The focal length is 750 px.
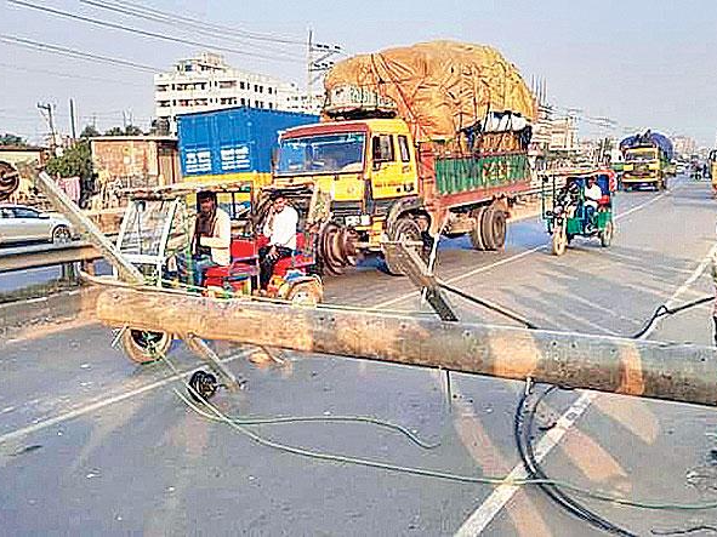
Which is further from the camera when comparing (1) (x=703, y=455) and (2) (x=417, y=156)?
(2) (x=417, y=156)

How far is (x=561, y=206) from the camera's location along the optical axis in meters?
16.4

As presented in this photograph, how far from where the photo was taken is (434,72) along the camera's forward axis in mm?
15006

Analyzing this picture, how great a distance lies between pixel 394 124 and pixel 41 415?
8.97 m

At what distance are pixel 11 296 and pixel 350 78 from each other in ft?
26.2

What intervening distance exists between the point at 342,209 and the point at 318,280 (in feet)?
12.9

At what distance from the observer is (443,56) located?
1520 cm

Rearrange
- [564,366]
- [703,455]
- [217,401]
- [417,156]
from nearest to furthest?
1. [564,366]
2. [703,455]
3. [217,401]
4. [417,156]

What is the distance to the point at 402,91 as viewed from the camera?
15.0m

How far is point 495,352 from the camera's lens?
3639mm

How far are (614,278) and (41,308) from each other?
29.1ft

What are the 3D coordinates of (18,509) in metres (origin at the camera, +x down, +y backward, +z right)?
(1.39, -4.41, -1.95)

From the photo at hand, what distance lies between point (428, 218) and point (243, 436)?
31.4 feet

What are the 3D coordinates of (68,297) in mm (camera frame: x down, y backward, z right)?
(408, -10736, -4062)

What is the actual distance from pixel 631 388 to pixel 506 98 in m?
14.6

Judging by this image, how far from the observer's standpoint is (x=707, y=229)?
20.3m

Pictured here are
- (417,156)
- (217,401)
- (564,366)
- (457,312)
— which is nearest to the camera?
(564,366)

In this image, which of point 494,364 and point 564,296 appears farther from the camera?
point 564,296

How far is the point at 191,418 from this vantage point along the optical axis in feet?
19.3

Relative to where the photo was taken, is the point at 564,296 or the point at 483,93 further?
the point at 483,93

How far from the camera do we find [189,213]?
7764mm

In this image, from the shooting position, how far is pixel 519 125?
18515 millimetres

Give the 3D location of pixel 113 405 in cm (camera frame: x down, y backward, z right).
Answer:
(112, -625, -200)
